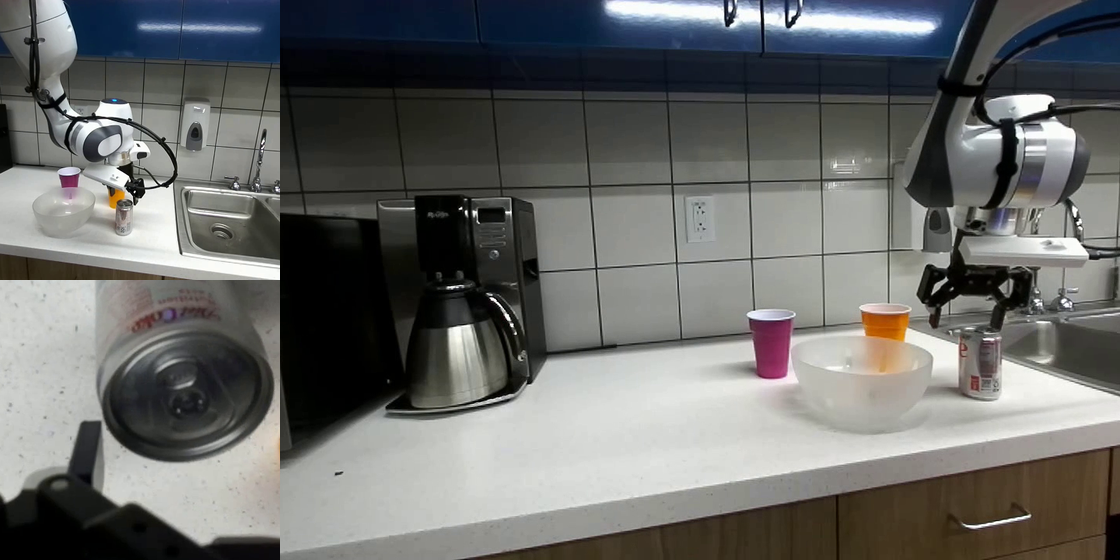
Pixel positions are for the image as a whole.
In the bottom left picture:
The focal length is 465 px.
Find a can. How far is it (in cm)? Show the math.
Pixel: (169, 287)
Edge pixels: (96, 358), (246, 314)
Apparent size = √((246 − 96)² + (358 − 314)²) = 156 px
Actual size ≈ 5.0 cm
Distance = focal length × actual size / apparent size = 465 × 5.0 / 156 = 14.9 cm
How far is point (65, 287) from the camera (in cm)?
23.1
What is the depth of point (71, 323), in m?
0.243
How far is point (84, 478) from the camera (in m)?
0.123
